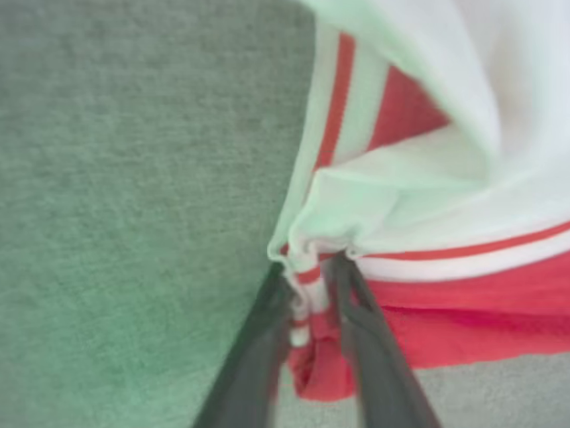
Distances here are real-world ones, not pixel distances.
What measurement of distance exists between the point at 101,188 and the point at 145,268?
0.069 ft

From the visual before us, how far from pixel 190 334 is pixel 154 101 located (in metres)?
0.061

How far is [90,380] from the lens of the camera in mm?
95

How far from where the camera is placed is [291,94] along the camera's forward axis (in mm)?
68

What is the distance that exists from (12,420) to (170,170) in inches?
3.65

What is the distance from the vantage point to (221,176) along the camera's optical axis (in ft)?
0.243

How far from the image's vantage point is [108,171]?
0.071 meters

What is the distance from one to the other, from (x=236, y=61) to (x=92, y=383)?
0.311 feet

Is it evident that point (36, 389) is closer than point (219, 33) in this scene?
No

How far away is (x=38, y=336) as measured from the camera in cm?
8.6

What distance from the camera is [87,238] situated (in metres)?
0.076

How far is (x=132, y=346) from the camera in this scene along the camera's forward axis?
0.300 feet

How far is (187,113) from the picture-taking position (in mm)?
67

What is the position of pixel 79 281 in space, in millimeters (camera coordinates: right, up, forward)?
(-48, -16, 81)

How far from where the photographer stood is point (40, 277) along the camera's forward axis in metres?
0.079

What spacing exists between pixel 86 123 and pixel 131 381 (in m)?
0.073

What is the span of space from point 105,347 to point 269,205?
2.31 inches

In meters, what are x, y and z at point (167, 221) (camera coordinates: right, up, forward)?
(-0.026, -0.002, 0.076)

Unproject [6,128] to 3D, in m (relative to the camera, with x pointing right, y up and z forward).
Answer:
(-0.054, 0.017, 0.066)
